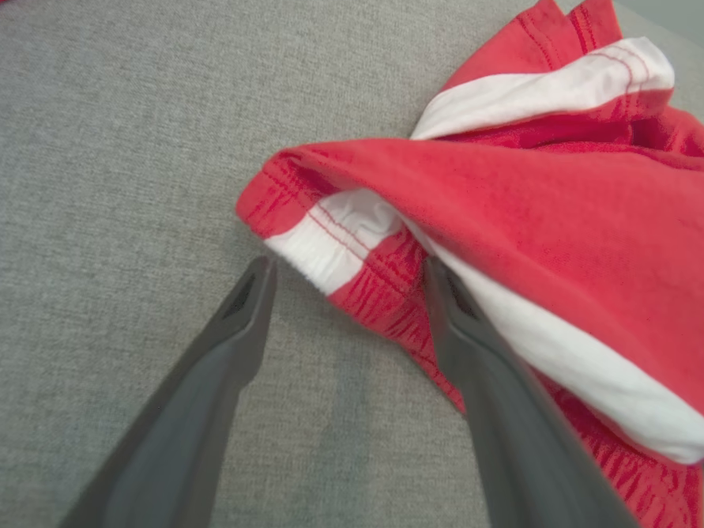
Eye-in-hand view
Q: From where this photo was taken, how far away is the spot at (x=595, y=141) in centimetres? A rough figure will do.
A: 16 centimetres
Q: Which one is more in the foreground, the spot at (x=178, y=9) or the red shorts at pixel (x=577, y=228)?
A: The red shorts at pixel (x=577, y=228)
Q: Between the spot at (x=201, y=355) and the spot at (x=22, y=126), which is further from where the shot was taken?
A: The spot at (x=22, y=126)
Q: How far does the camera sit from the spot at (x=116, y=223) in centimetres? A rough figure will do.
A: 12 centimetres
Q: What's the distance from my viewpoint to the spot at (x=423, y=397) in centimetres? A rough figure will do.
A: 14 centimetres
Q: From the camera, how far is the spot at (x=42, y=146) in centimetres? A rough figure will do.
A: 12 centimetres
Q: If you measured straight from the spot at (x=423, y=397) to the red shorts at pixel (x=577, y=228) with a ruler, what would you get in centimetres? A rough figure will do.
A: 8 centimetres
